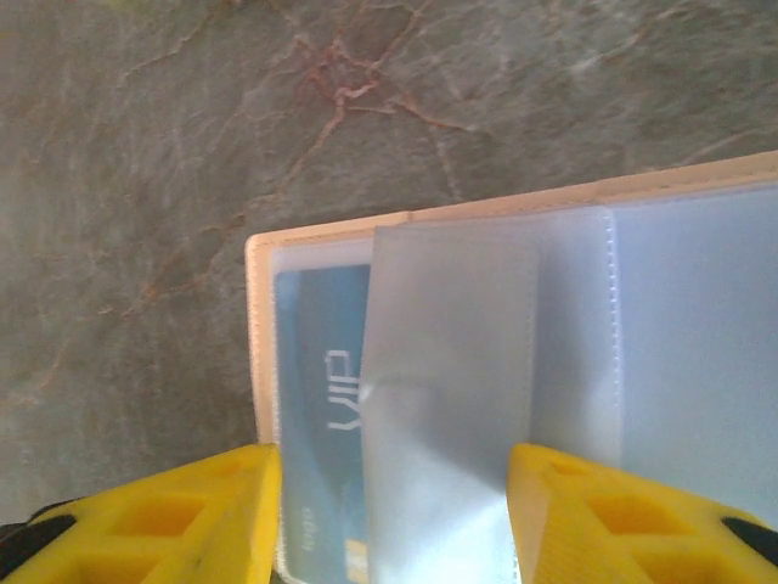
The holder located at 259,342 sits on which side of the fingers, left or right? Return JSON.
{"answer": "left"}
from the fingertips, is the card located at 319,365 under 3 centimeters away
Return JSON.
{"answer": false}
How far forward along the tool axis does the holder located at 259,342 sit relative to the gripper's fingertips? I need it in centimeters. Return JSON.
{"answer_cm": 6.2}
